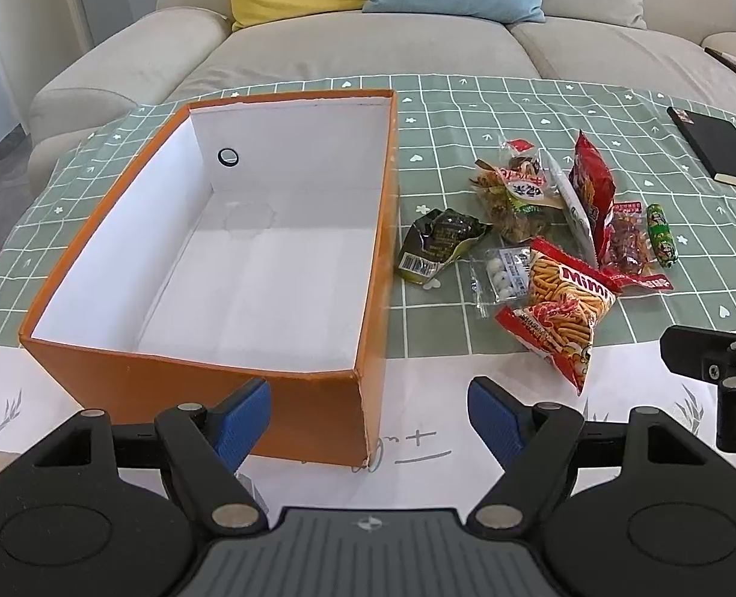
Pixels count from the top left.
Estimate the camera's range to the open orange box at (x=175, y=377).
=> approximately 207 mm
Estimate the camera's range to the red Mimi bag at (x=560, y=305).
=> approximately 286 mm
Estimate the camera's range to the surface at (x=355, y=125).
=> approximately 407 mm
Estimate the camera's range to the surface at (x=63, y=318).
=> approximately 254 mm
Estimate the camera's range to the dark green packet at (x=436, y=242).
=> approximately 382 mm
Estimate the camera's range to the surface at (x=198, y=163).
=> approximately 439 mm
